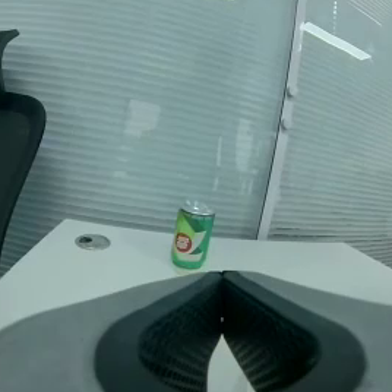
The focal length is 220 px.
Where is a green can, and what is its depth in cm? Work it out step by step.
Position in the image: (192, 236)
Endpoints: (175, 234), (209, 240)
Size in pixels = √((209 - 175)² + (240 - 234)²) = 35 px
Real size ≈ 5.9 cm
Distance = focal length × real size / size in pixels = 220 × 5.9 / 35 = 37.1 cm
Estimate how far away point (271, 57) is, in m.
0.591
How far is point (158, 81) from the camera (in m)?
0.522
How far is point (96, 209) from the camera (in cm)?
51.4
